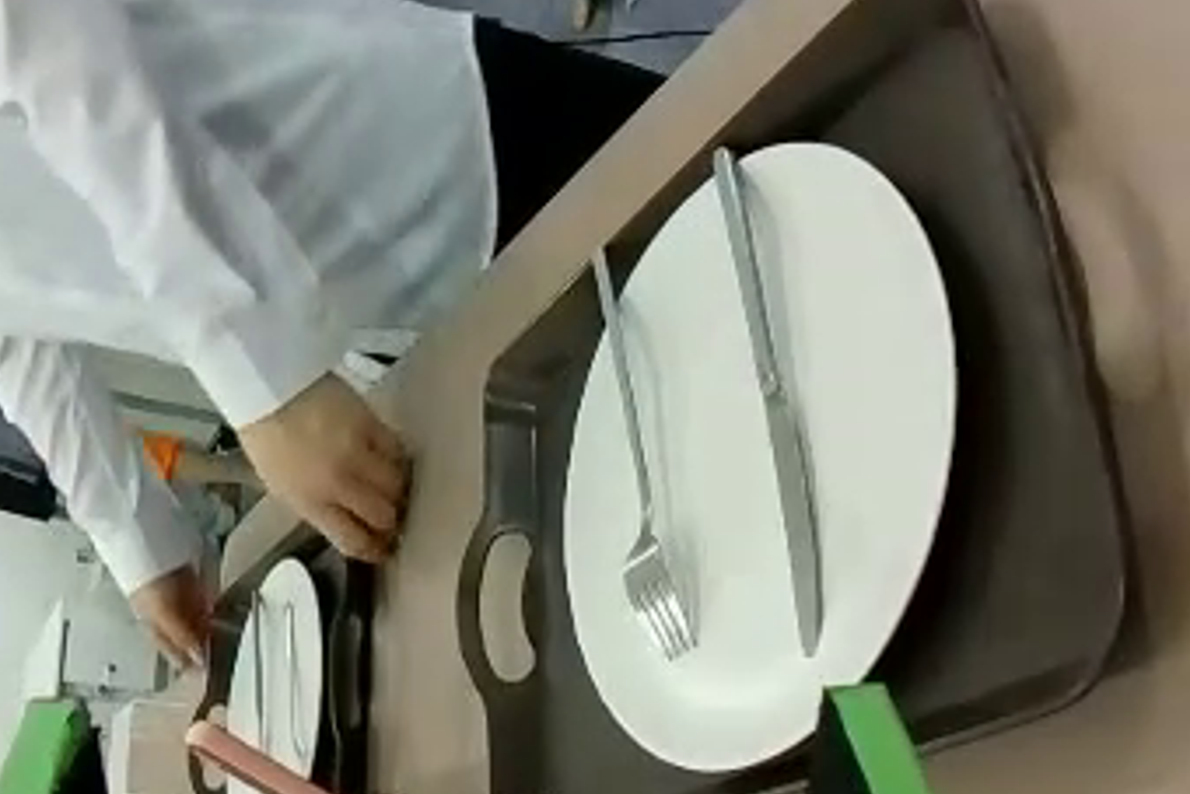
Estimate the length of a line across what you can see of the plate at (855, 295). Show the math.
True size ≈ 25.5 cm
Edge pixels: (708, 771), (812, 143)
Size in the image = √((812 - 708)² + (771 - 143)²) = 637 px
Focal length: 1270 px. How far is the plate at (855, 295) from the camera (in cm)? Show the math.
Depth = focal length × true size / size in the image = 1270 × 25.5 / 637 = 50.8 cm
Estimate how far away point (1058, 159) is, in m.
0.404
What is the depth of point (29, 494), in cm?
460.1
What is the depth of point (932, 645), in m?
0.410
